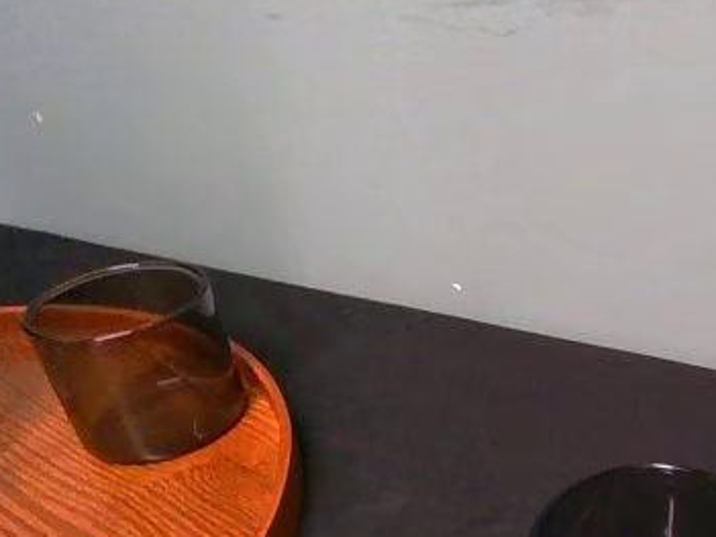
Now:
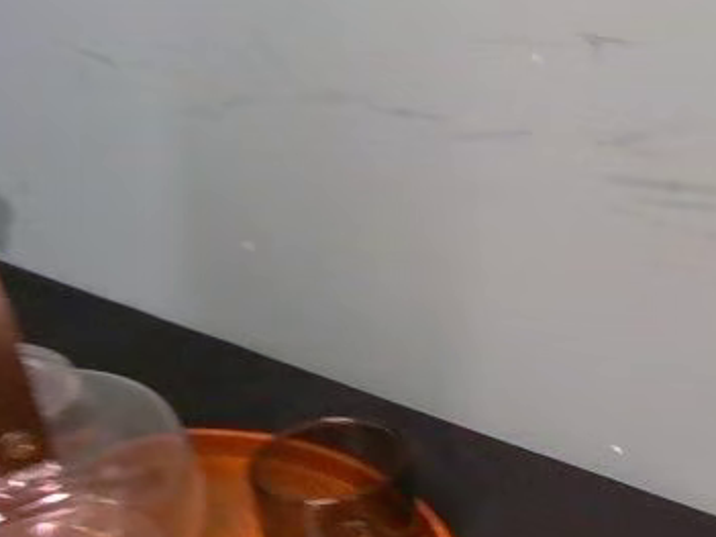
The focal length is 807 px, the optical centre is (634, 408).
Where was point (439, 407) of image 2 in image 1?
[274, 270]
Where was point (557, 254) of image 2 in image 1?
[360, 78]
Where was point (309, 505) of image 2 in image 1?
[96, 345]
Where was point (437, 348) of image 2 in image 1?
[259, 204]
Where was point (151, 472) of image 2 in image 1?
out of view
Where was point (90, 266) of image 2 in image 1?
out of view
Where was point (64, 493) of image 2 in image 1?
out of view
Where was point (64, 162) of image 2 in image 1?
out of view
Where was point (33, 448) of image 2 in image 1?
out of view
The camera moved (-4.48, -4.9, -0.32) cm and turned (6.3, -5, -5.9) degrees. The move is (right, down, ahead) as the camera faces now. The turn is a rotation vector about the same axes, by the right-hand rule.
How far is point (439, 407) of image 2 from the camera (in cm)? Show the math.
Same point in image 1: (274, 270)
Lens distortion: small
With the camera's turn undone = (274, 270) rotated by (-6.3, 5, 5.9) degrees = (371, 332)
Shift in y = 332 - 407 = -75 px
Pixels from centre = 332 - 408 = -76 px
Depth = (focal length · move down - pixels from centre · move ahead) / shift = (807 · (-4.9) - (-76) · (-0.32)) / (-75) = (-3954.3 - 24.32) / (-75) = -3978.62 / (-75) = 53.0 cm
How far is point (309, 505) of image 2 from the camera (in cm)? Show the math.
Same point in image 1: (96, 345)
Lens distortion: too large to triangulate
Estimated depth ≈ 32.1 cm
